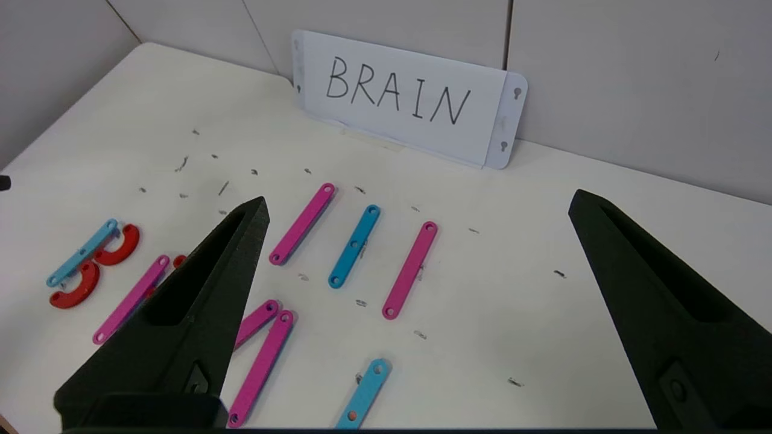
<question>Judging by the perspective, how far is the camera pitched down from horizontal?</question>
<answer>around 58 deg</answer>
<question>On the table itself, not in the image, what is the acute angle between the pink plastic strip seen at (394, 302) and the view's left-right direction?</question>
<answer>around 63 deg</answer>
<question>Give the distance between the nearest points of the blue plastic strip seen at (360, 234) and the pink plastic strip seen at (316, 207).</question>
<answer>around 2.1 inches</answer>
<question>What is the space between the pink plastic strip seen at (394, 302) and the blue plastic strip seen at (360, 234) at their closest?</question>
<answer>around 2.3 inches</answer>
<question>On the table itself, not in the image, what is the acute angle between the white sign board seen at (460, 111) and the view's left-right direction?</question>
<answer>around 29 deg</answer>
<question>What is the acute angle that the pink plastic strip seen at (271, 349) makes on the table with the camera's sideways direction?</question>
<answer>around 69 deg</answer>
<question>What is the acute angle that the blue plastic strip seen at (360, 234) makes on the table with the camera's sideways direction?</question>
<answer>around 65 deg</answer>
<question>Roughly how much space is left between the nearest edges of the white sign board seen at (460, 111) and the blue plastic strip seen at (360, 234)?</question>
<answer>around 4.1 inches</answer>
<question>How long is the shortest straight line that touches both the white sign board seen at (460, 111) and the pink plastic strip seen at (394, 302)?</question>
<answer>around 3.9 inches</answer>
